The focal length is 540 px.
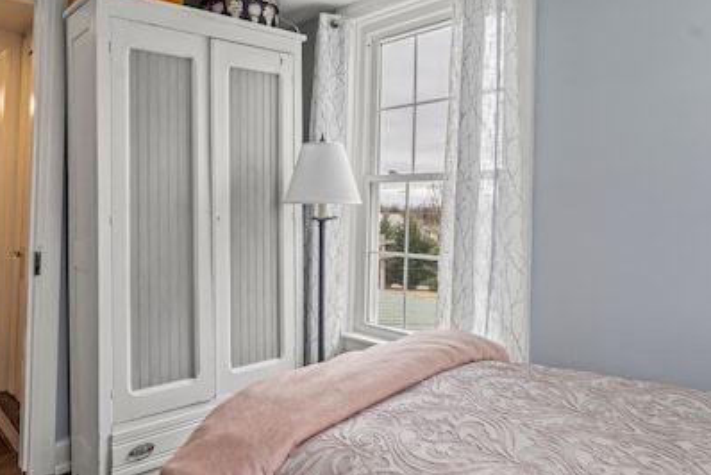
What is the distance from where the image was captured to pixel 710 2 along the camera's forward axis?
1769 millimetres

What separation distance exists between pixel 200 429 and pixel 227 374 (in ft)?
4.22

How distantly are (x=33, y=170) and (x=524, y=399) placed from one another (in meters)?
2.30

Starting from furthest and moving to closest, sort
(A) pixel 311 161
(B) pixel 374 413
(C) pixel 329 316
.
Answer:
(C) pixel 329 316
(A) pixel 311 161
(B) pixel 374 413

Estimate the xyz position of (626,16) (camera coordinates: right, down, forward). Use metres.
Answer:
(0.98, -0.80, 1.96)

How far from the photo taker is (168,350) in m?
2.38

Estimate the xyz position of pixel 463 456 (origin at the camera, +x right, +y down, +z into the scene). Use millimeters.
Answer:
(216, 439, 1093)

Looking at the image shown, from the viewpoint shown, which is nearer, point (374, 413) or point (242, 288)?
point (374, 413)

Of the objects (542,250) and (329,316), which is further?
(329,316)

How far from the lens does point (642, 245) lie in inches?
75.9

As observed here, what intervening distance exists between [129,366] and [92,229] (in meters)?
0.60

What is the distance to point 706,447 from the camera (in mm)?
1170

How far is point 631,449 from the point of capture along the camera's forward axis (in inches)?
45.1

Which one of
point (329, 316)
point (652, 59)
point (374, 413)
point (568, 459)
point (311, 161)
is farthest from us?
point (329, 316)

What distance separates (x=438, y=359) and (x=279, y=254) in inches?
52.3

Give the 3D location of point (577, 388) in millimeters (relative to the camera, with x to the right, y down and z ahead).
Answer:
(622, 422, 1524)

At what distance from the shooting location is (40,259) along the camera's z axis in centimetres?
247

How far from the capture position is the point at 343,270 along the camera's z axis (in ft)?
9.85

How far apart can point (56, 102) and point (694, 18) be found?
103 inches

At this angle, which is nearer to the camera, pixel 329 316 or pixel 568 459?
pixel 568 459

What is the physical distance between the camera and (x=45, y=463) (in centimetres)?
249

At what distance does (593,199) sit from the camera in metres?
2.05

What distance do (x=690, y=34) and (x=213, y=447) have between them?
1941 mm
